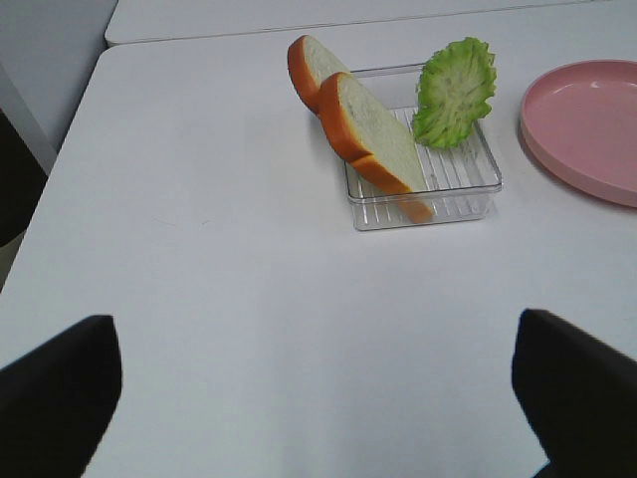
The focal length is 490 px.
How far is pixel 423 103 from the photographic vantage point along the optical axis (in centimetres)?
48.7

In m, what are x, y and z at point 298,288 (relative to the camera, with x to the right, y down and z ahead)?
(-0.016, 0.060, 0.416)

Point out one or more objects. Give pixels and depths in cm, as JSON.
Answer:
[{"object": "bread slice", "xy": [383, 139], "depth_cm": 44.0}]

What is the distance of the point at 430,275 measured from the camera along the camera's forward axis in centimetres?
41.6

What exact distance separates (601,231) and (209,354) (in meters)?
0.350

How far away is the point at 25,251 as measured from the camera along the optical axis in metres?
0.459

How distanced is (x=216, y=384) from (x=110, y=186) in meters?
0.251

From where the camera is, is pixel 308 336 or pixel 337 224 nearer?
pixel 308 336

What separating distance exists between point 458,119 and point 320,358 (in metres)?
0.262

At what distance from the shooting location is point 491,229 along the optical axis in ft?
1.456

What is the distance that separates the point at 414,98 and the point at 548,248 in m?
0.228

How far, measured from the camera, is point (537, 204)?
458 millimetres

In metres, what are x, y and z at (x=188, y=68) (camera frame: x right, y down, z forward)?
(-0.166, -0.193, 0.640)

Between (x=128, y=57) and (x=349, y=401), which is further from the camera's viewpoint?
(x=128, y=57)

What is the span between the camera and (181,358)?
15.02 inches

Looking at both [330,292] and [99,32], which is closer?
[330,292]

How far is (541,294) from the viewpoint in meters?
0.398

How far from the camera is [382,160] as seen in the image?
39.9cm
